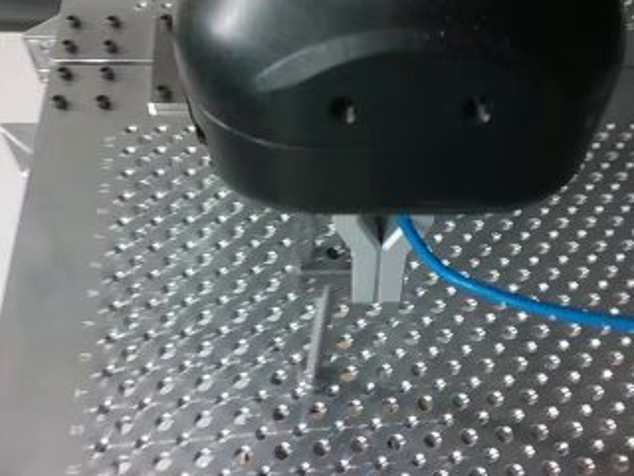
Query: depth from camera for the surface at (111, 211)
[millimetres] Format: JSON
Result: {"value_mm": 387}
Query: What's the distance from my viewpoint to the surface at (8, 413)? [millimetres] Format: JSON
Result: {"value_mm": 312}
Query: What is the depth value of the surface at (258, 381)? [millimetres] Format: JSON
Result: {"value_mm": 330}
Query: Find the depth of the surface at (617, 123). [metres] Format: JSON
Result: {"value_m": 0.469}
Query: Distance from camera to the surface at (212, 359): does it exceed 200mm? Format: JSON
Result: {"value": true}
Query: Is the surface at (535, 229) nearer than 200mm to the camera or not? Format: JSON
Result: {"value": false}
